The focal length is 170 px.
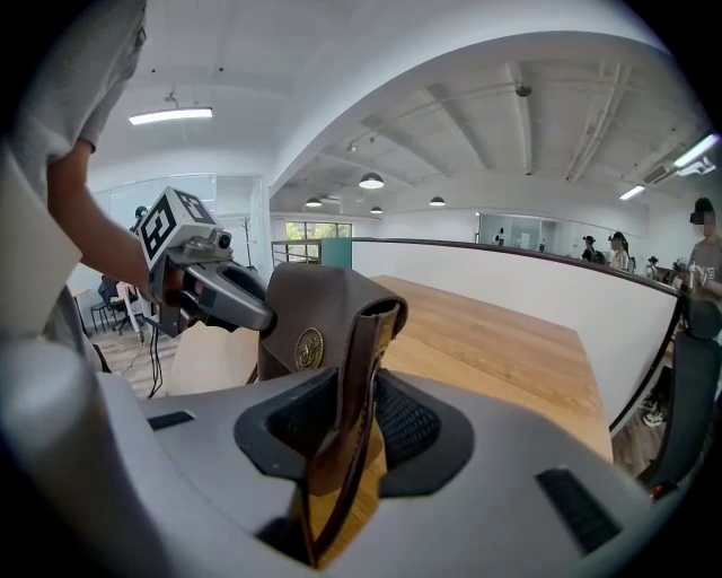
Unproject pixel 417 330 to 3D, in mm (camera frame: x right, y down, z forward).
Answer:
(157, 129, 466)

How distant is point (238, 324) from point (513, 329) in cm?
69.3

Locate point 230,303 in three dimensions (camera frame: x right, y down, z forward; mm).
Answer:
(-125, 17, 136)

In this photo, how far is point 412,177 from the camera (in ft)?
17.01

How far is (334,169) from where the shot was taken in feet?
14.76

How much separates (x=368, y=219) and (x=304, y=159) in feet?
13.47

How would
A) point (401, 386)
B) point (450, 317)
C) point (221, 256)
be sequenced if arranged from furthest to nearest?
point (450, 317)
point (221, 256)
point (401, 386)

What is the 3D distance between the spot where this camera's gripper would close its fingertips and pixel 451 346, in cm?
38.0

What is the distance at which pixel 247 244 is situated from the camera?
4.12 meters

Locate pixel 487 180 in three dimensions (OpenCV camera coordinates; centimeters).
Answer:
(387.9, -327.1, 409.0)

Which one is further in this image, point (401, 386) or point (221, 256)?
point (221, 256)

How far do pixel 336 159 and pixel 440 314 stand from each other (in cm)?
494.1

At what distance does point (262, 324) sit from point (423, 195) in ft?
21.89

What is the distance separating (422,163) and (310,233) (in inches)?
164.60

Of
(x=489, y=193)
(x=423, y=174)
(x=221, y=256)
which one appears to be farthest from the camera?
(x=423, y=174)

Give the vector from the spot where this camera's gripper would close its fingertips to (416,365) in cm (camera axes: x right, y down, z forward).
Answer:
(12.0, 11.7, 22.5)

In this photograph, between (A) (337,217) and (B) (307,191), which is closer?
(B) (307,191)

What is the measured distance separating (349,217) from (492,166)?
16.266 feet

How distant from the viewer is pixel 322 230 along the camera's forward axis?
562.6cm

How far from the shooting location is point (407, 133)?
10.179 feet

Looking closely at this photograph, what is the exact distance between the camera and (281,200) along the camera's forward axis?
15.536 feet

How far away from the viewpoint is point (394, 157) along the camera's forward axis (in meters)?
4.07

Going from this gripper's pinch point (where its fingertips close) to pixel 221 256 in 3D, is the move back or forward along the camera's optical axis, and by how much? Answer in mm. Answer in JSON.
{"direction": "forward", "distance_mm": 67}

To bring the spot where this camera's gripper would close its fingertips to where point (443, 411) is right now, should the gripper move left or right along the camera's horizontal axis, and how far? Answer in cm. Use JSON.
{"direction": "right", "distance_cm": 3.8}

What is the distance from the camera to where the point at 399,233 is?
6065 mm

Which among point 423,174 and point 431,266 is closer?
point 431,266

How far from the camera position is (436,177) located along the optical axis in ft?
16.84
